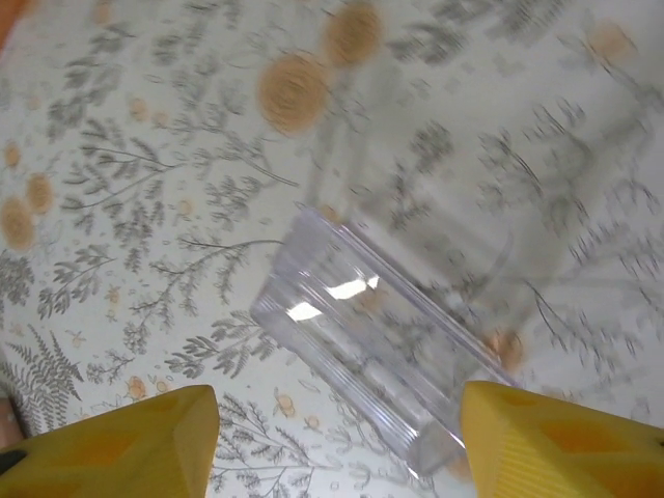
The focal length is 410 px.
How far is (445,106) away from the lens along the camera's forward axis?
0.179m

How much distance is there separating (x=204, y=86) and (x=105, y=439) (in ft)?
0.662

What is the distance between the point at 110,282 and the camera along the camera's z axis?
285 mm

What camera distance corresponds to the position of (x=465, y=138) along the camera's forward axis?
0.178m

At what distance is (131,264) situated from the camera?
27.3cm

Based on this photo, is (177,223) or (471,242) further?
(177,223)

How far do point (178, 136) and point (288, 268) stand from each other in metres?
0.103

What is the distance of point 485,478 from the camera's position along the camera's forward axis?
0.081 meters

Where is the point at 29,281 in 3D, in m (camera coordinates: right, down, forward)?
(-0.246, 0.027, 0.322)

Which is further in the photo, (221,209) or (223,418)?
(223,418)

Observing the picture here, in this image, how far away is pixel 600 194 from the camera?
16.2 centimetres

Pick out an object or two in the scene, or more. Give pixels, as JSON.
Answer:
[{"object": "clear plastic box", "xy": [384, 332]}]

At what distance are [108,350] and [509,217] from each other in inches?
11.35

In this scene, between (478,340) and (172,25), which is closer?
(478,340)

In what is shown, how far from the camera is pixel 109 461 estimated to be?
2.79 inches

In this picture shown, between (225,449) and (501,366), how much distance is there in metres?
0.189

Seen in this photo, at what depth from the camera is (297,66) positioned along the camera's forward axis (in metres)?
0.203

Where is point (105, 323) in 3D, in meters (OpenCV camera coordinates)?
(-0.169, 0.055, 0.295)
